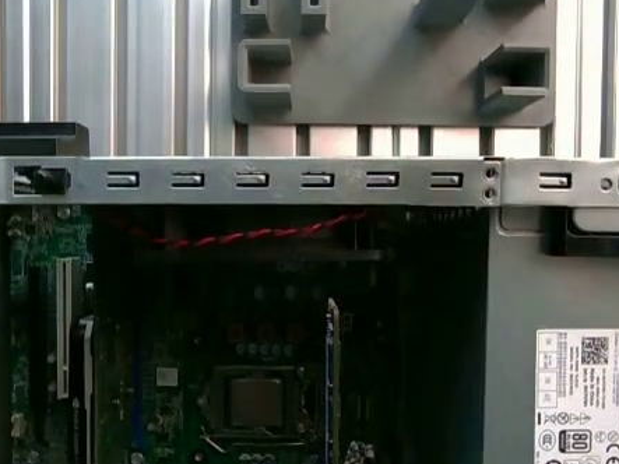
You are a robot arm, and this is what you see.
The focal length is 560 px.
[request] Figure out whether the surface at (83, 460) or the surface at (459, 63) is nearer the camera.
1. the surface at (459, 63) 2. the surface at (83, 460)
[reply] 2.
[request] Let me know the depth of the surface at (512, 27).
1. 18.0 cm 2. 35.9 cm 3. 9.1 cm
[reply] 2.
[request] What's the depth of the surface at (274, 92) in this frame?
1. 31.9 cm 2. 49.0 cm
[reply] 1.
[request] From the camera, how far is the surface at (303, 66)?
1. 35.5 cm 2. 22.7 cm
[reply] 1.
[request] how far the surface at (83, 460) from the surface at (459, 63)
1. 31.7 cm 2. 45.1 cm
[reply] 1.
[request] Which is nearer to the camera, would you say: the surface at (319, 187) or the surface at (463, 301)?
1. the surface at (319, 187) 2. the surface at (463, 301)
[reply] 1.
